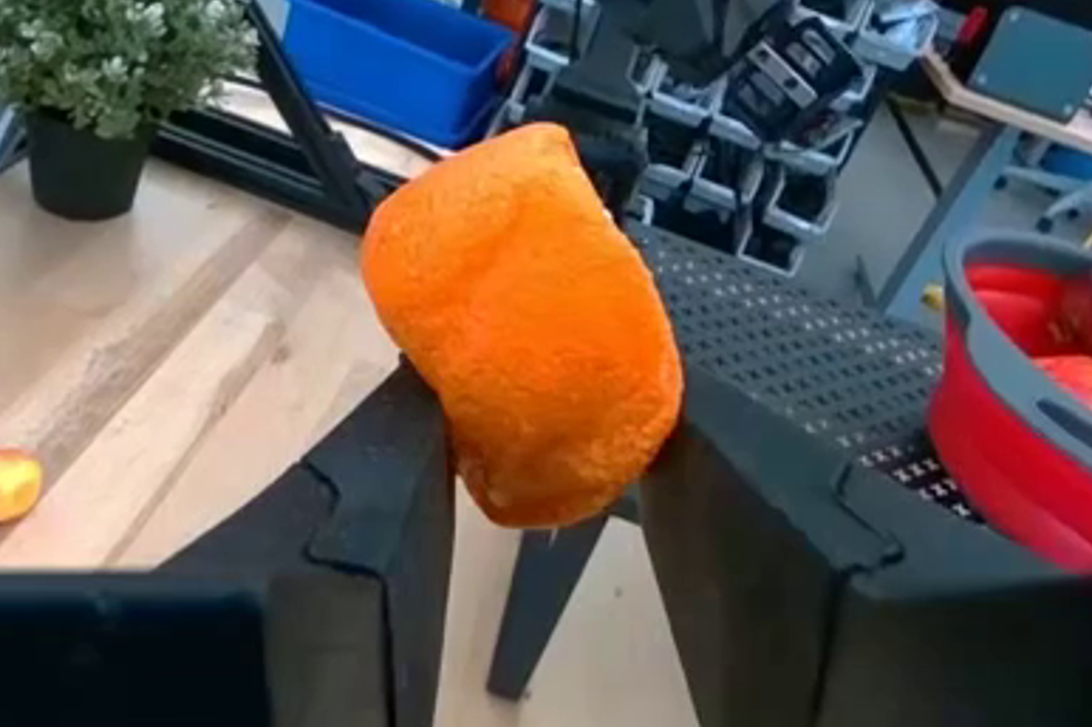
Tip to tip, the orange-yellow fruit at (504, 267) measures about 3.7 cm.
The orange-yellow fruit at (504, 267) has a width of 2.4 cm.
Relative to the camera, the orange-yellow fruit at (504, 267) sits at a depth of 8.7 cm.
